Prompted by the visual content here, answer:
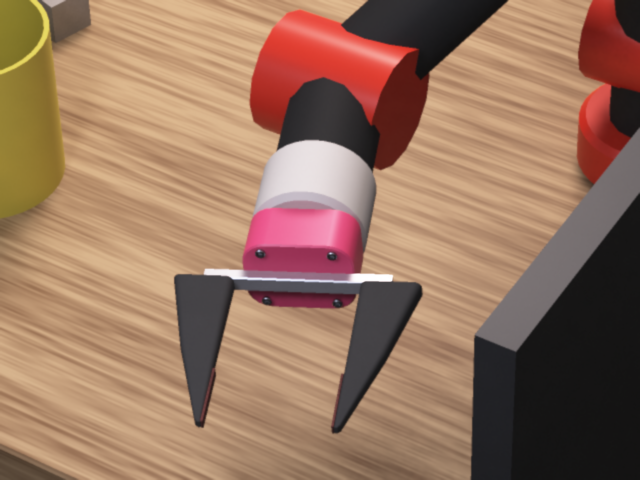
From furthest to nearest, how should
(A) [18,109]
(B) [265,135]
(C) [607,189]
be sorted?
(B) [265,135]
(A) [18,109]
(C) [607,189]

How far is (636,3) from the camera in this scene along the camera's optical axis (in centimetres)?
142.6

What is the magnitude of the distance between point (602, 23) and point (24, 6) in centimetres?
33.3

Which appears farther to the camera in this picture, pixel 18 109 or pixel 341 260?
pixel 18 109

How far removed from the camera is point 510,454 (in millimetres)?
1133

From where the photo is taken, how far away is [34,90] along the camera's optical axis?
146.9 cm

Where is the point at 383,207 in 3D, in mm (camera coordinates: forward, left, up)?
(1510, -37, 19)

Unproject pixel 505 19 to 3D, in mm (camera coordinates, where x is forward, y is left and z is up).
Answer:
(1640, -117, 140)

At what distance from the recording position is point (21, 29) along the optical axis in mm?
1516

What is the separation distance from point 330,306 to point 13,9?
37.4cm

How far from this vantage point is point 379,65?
1.28 m

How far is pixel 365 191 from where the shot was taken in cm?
124.3

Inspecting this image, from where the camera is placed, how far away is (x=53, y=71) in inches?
58.72

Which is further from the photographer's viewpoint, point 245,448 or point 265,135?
point 265,135

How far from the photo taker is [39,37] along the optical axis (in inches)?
59.23

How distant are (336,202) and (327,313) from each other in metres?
0.23

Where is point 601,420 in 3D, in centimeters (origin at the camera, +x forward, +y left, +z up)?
(123.3, -13.4, -8.6)

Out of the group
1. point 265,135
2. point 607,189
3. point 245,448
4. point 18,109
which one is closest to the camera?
point 607,189

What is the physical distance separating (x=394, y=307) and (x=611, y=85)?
0.36 m

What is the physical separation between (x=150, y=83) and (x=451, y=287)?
25.9cm

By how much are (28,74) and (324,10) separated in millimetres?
261

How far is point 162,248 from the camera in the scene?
1.49m
